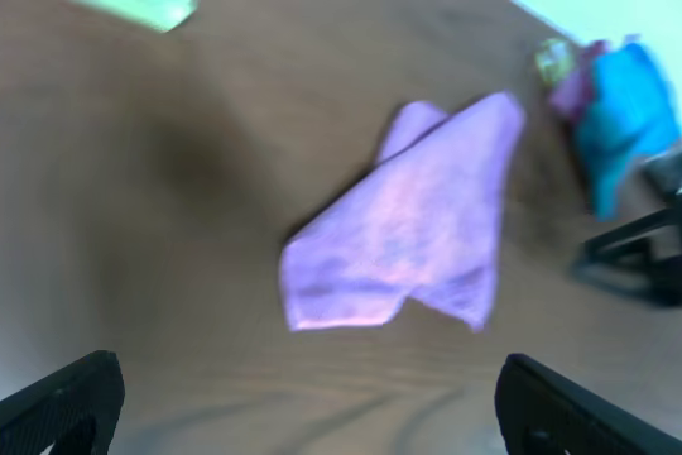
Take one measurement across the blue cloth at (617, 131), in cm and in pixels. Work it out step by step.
Actual span ≈ 14.0 cm
Endpoints: (575, 144), (674, 115)
Apparent span = √((674 - 575)² + (144 - 115)²) = 103 px
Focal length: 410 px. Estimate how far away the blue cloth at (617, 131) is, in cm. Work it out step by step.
Distance = focal length × actual span / apparent span = 410 × 14.0 / 103 = 55.7 cm
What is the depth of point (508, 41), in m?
0.559
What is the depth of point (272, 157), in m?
0.322
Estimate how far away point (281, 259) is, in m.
0.304
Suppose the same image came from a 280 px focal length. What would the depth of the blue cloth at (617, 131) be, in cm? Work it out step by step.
Distance = focal length × actual span / apparent span = 280 × 14.0 / 103 = 38.1 cm
